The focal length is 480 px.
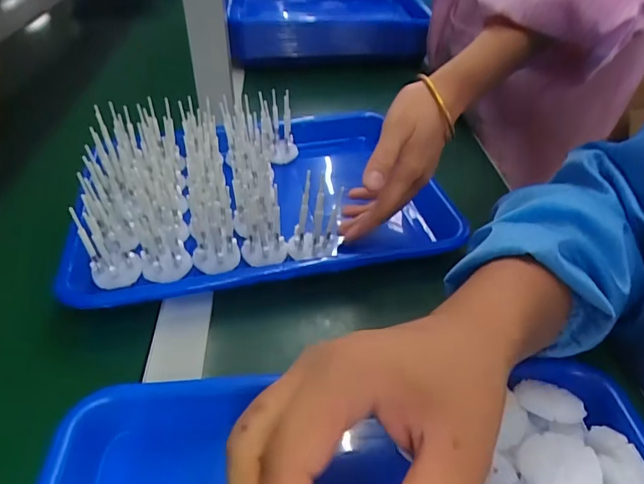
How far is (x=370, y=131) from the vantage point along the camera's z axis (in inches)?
22.34

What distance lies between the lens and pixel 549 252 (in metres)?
0.28

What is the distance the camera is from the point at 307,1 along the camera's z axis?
2.818 ft

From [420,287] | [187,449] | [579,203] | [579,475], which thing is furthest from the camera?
[420,287]

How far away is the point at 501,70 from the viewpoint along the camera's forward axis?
0.38m

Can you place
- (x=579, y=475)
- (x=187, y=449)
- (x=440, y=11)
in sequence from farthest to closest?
(x=440, y=11)
(x=187, y=449)
(x=579, y=475)

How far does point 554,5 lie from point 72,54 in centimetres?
146.7

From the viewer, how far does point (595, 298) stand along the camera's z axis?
0.28 metres

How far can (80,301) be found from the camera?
334mm

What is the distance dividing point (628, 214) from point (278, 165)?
1.076 ft

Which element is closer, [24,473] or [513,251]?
[513,251]

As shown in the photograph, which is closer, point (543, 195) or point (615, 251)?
point (615, 251)

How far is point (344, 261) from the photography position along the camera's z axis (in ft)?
1.24

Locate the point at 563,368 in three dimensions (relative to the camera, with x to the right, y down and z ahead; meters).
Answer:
(0.153, 0.080, 0.302)

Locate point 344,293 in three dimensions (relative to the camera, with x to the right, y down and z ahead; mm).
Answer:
(18, 42, 387)

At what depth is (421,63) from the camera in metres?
0.81

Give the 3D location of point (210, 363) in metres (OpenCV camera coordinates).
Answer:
(-0.078, 0.085, 0.334)

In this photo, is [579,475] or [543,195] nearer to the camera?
[579,475]

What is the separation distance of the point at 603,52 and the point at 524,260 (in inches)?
7.63

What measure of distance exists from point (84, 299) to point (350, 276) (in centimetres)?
20.2

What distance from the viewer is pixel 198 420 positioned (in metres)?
0.28

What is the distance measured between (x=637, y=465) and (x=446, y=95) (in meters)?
0.27

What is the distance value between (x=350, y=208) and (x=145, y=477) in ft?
0.84
